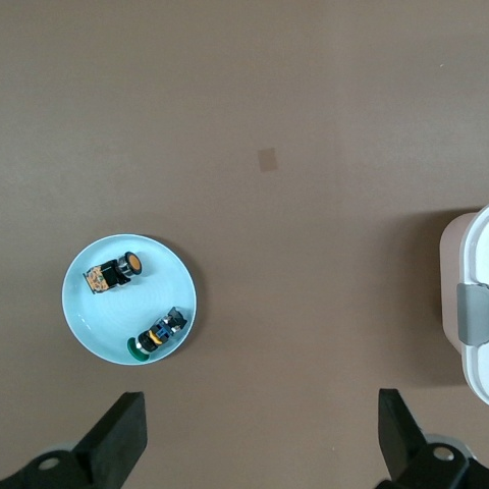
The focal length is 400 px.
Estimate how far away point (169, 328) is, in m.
0.529
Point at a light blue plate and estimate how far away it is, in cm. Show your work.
Position in the image: (113, 316)
Endpoints: (62, 299), (196, 299)
Size in the image = 196 - 62 = 134 px
Actual size ~ 18.6 cm
Distance = focal length * actual size / size in the image = 400 * 18.6 / 134 = 55.5 cm
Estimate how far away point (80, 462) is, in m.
0.110
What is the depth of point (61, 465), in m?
0.102
